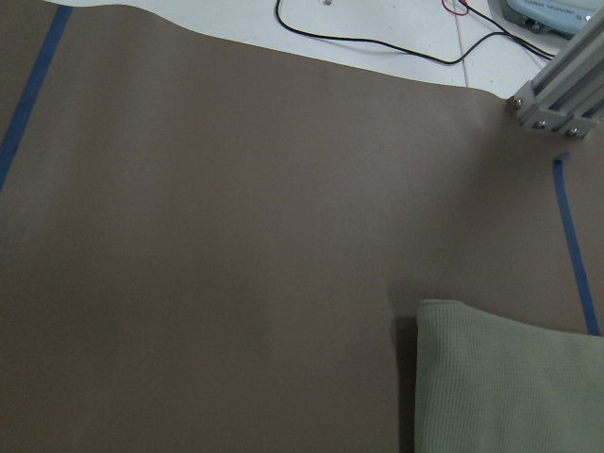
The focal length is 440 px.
how far point (88, 190) from point (291, 247)
(Unit: centimeters) Leave out the unit.
Answer: 12.8
how far point (301, 164) from point (319, 336)
(Unit: centimeters) Leave out the unit.
Answer: 12.0
how far point (120, 316) from point (187, 137)
(Unit: centimeters) Leave out the unit.
Answer: 12.6
Assess if point (319, 336) is at a larger distance from the camera than point (301, 164). Write 1 for yes and 0 for no.
Answer: 0
At what distance from the camera does point (187, 137) appear (centimeters)? Leave out the unit.
Answer: 29.6
How far away from the viewer does point (120, 316) sit (centimeters)? Leave out the unit.
Answer: 23.9
Estimate depth: point (301, 153). (Unit: centimeters) Leave out the unit.
Answer: 31.3
